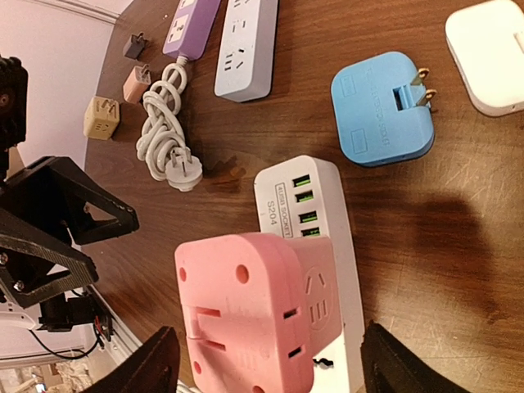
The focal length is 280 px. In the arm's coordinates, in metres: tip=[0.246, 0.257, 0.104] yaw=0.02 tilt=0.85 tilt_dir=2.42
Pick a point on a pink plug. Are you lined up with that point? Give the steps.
Pink plug: at (246, 319)
Where the gripper would land if lowered vertically: (270, 343)
Error right in the picture ≈ 0.002 m
Error up in the picture ≈ 0.015 m
Picture right, in the arm's axes = (cos(yaw), sin(yaw)) = (cos(0.02), sin(0.02)) = (1.000, 0.020)
Picture up, in the arm's axes = (-sin(yaw), cos(yaw)) = (-0.020, 1.000)
Move = error right × picture right + error up × picture up = 0.002 × (1.000, 0.020) + 0.015 × (-0.020, 1.000) = (0.002, 0.015) m
New position = tip + move = (0.246, 0.257) + (0.002, 0.015) = (0.248, 0.272) m
Length of the move = √(0.002² + 0.015²) = 0.015 m
Lined up (within 0.02 m)? 0.015 < 0.02, so yes
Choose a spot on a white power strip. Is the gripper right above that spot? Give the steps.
White power strip: at (327, 205)
Where the gripper would land if lowered vertically: (270, 343)
Error right in the picture ≈ -0.012 m, after correcting for the viewing angle (in raw pixels, the point is right of the landing spot)
Error up in the picture ≈ 0.055 m
Picture right, in the arm's axes = (cos(yaw), sin(yaw)) = (cos(0.02), sin(0.02)) = (1.000, 0.020)
Picture up, in the arm's axes = (-sin(yaw), cos(yaw)) = (-0.020, 1.000)
Move = error right × picture right + error up × picture up = -0.012 × (1.000, 0.020) + 0.055 × (-0.020, 1.000) = (-0.013, 0.055) m
New position = tip + move = (0.246, 0.257) + (-0.013, 0.055) = (0.233, 0.312) m
Length of the move = √((-0.013)² + 0.055²) = 0.057 m
Lined up (within 0.02 m)? 0.057 ≥ 0.02, so no
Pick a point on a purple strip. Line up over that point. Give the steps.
Purple strip: at (192, 20)
Where the gripper would land if lowered vertically: (270, 343)
Error right in the picture ≈ -0.153 m
Error up in the picture ≈ 0.271 m
Picture right, in the arm's axes = (cos(yaw), sin(yaw)) = (cos(0.02), sin(0.02)) = (1.000, 0.020)
Picture up, in the arm's axes = (-sin(yaw), cos(yaw)) = (-0.020, 1.000)
Move = error right × picture right + error up × picture up = -0.153 × (1.000, 0.020) + 0.271 × (-0.020, 1.000) = (-0.158, 0.268) m
New position = tip + move = (0.246, 0.257) + (-0.158, 0.268) = (0.088, 0.525) m
Length of the move = √((-0.158)² + 0.268²) = 0.311 m
Lined up to begin with (within 0.02 m)? 0.311 ≥ 0.02, so no
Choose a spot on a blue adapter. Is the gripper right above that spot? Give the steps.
Blue adapter: at (383, 110)
Where the gripper would land if lowered vertically: (270, 343)
Error right in the picture ≈ 0.024 m
Error up in the picture ≈ 0.107 m
Picture right, in the arm's axes = (cos(yaw), sin(yaw)) = (cos(0.02), sin(0.02)) = (1.000, 0.020)
Picture up, in the arm's axes = (-sin(yaw), cos(yaw)) = (-0.020, 1.000)
Move = error right × picture right + error up × picture up = 0.024 × (1.000, 0.020) + 0.107 × (-0.020, 1.000) = (0.022, 0.107) m
New position = tip + move = (0.246, 0.257) + (0.022, 0.107) = (0.268, 0.364) m
Length of the move = √(0.022² + 0.107²) = 0.109 m
Lined up (within 0.02 m)? 0.109 ≥ 0.02, so no
